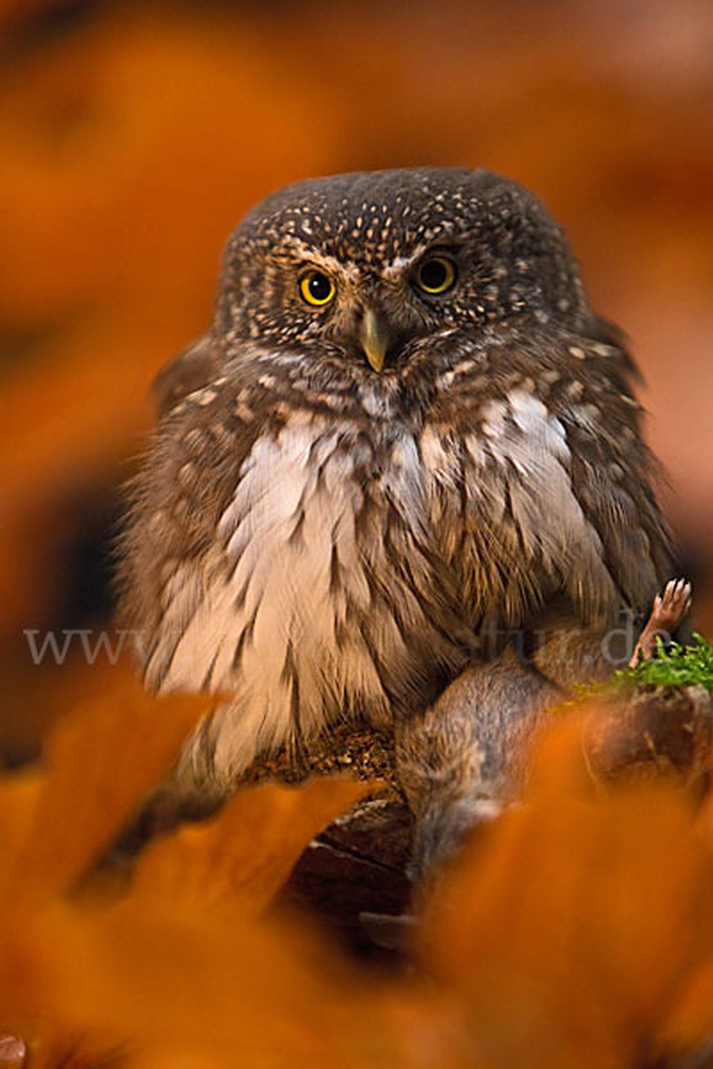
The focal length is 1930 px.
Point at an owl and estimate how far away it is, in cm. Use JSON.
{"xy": [393, 483], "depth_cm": 34.9}
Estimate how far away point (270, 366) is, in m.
0.374
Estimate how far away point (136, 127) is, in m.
0.396
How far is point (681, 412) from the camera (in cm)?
40.7
